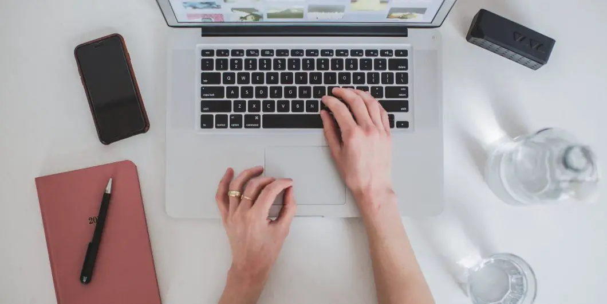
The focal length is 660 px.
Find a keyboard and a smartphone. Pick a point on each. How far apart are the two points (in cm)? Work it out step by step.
Keyboard: at (295, 83), depth ≈ 88.2 cm
Smartphone: at (111, 89), depth ≈ 89.4 cm
Difference in the image plane ≈ 24.8 cm
Depth difference = 89.4 − 88.2 = 1.2 cm
Total distance = √(difference in the image plane² + depth difference²) = √(24.8² + 1.2²) = 24.8 cm
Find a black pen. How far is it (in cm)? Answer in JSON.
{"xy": [96, 237], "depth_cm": 87.1}
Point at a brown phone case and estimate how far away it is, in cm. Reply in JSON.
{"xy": [132, 78], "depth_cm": 89.9}
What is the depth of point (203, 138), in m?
0.876
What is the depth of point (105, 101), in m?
0.893
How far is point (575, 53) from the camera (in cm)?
91.6
